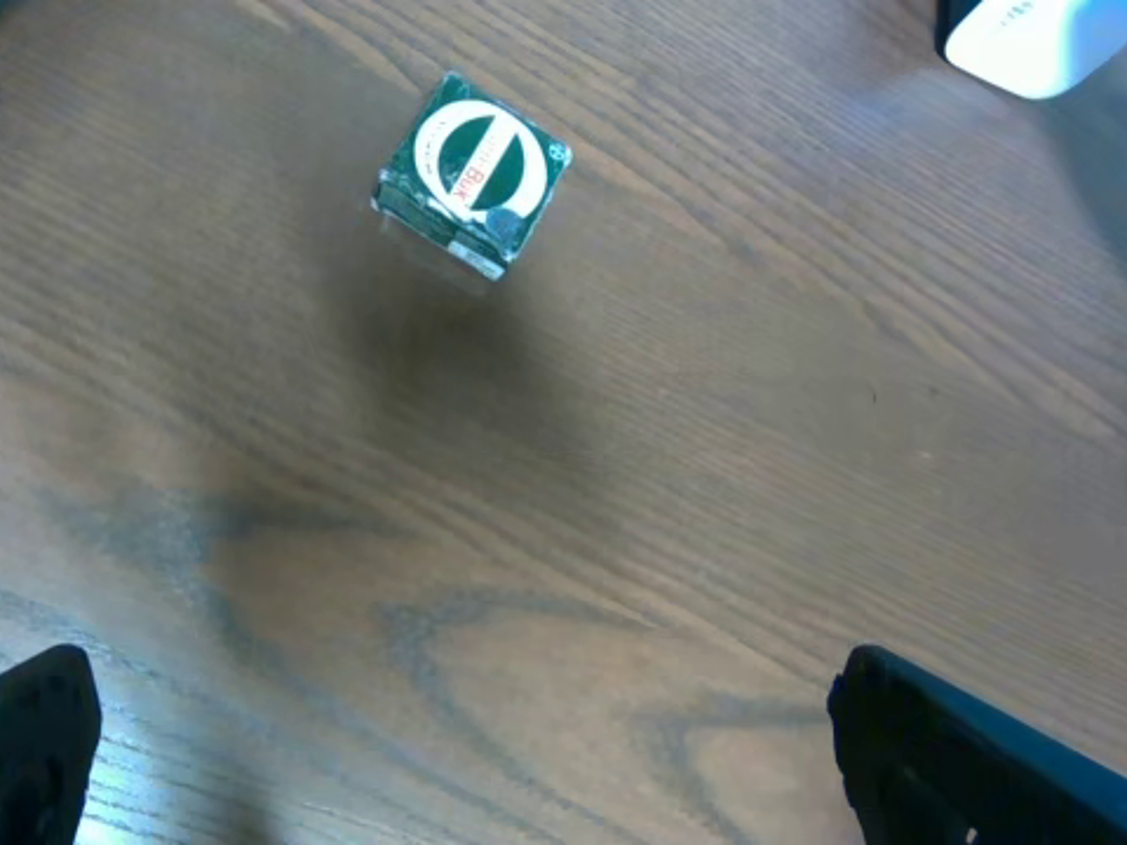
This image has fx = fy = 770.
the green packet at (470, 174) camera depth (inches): 11.8
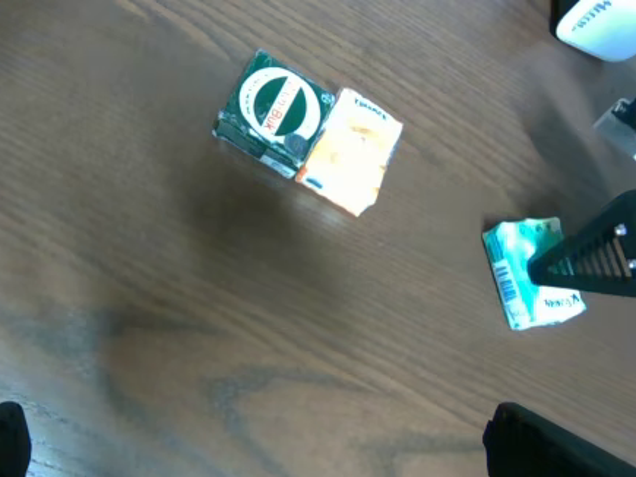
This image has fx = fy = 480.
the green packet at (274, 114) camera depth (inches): 12.0
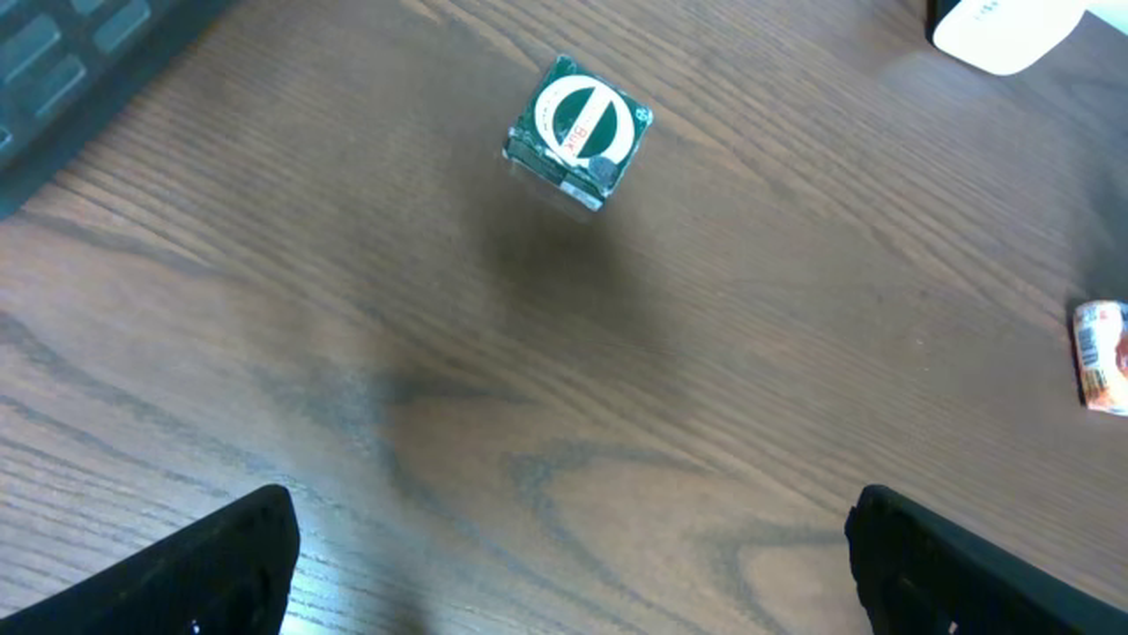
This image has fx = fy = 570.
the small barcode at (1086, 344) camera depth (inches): 16.1
